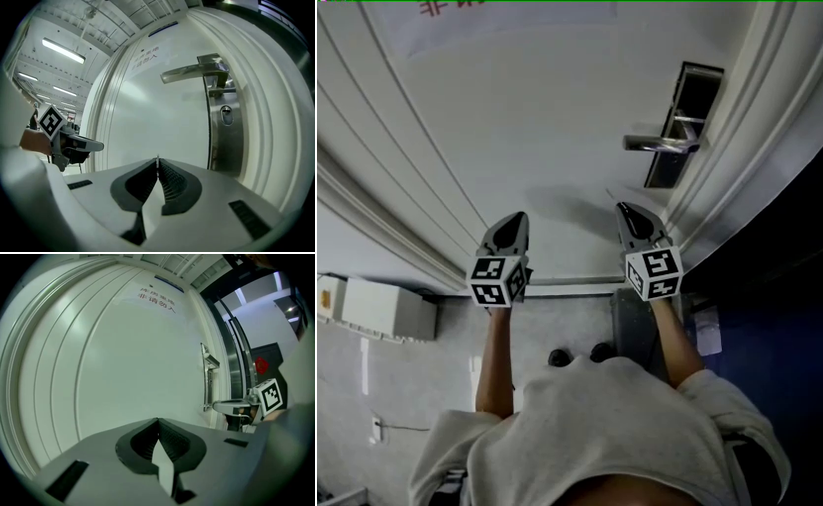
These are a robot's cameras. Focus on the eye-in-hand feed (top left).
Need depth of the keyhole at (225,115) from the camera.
From the viewpoint of this photo, the keyhole at (225,115) is 4.8 inches away.
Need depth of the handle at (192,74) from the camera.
From the viewpoint of this photo, the handle at (192,74) is 4.6 inches away.
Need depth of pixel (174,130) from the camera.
From the viewpoint of this photo, pixel (174,130) is 7.1 inches away.
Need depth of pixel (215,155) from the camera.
From the viewpoint of this photo, pixel (215,155) is 4.7 inches away.
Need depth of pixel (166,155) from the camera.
From the viewpoint of this photo, pixel (166,155) is 7.1 inches away.
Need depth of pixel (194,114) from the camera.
From the viewpoint of this photo, pixel (194,114) is 6.5 inches away.
